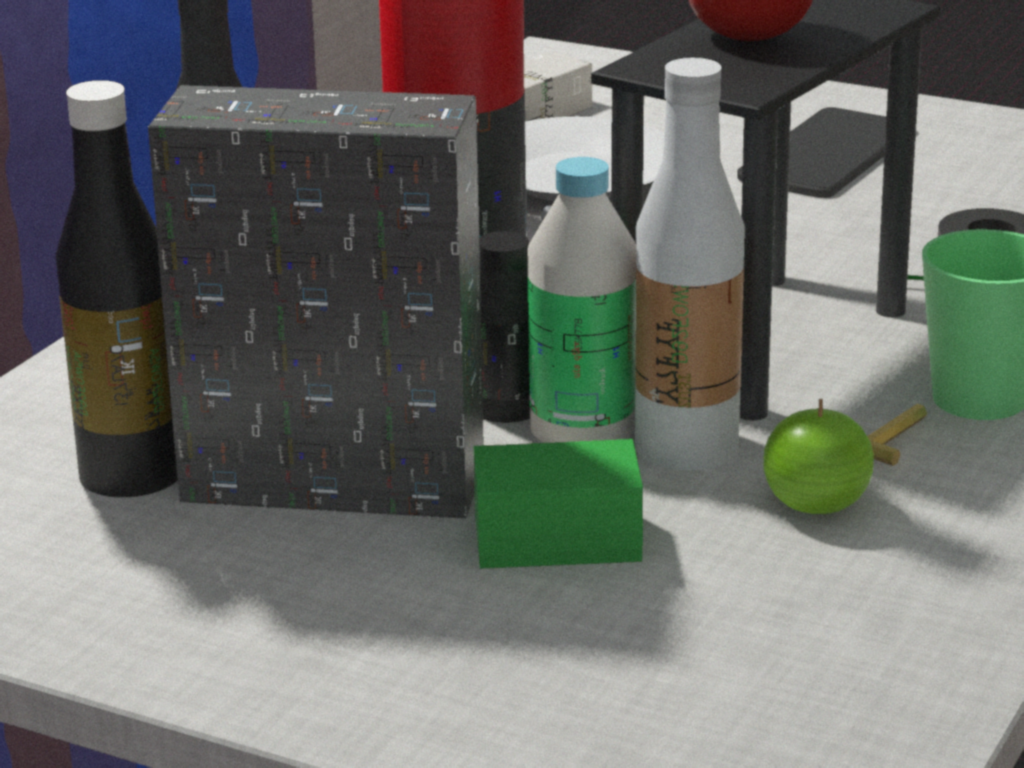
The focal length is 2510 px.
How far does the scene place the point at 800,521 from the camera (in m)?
1.38

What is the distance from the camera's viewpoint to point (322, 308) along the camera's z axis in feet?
4.39

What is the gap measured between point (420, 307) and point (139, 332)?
0.16 m

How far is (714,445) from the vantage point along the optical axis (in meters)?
1.43

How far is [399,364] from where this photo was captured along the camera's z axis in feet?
4.42

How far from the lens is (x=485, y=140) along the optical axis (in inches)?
60.05

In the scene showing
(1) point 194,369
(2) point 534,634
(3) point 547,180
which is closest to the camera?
(2) point 534,634

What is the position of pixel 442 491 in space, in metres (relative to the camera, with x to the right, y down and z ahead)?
(-0.038, 0.059, 1.378)

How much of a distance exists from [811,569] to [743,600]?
4.9cm

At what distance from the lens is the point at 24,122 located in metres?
1.89

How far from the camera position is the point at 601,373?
56.45 inches

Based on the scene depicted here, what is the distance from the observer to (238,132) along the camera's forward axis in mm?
1301

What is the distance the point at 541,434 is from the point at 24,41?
2.060ft

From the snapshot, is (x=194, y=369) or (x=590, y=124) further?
(x=590, y=124)

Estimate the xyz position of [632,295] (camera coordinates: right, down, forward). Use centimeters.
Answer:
(6.9, -5.0, 143.0)

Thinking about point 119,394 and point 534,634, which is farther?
point 119,394

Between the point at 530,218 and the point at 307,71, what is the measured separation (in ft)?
1.78
